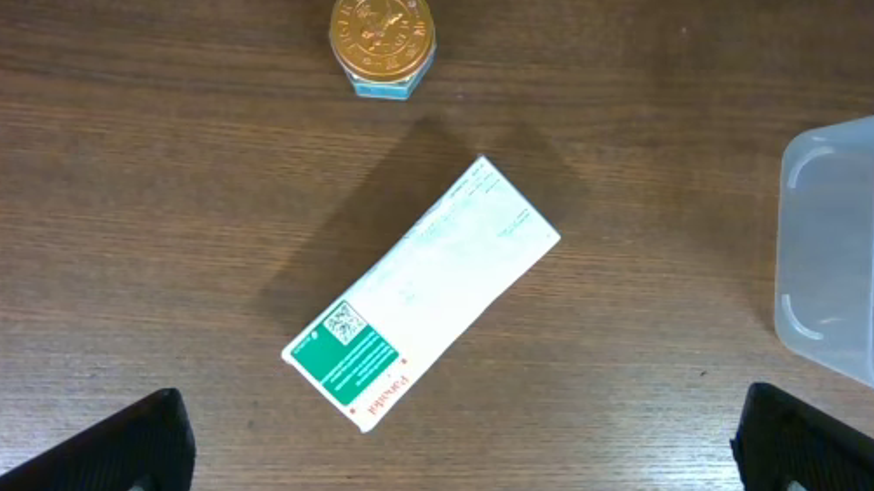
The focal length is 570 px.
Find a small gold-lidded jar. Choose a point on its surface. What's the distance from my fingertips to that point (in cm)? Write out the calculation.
Where the fingertips would meet: pixel (465, 418), depth ≈ 9.5 cm
Small gold-lidded jar: pixel (382, 25), depth ≈ 21.7 cm
Ahead = object depth − fingertip depth = 21.7 − 9.5 = 12.2 cm
Right of the fingertips ≈ -3.3 cm
Down from the fingertips ≈ -10.8 cm
Straight-line distance = √(ahead² + right² + down²) = √(12.2² + (-3.3)² + (-10.8)²) = 16.6 cm
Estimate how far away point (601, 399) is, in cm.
28.3
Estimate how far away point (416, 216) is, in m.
0.271
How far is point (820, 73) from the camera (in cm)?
29.3
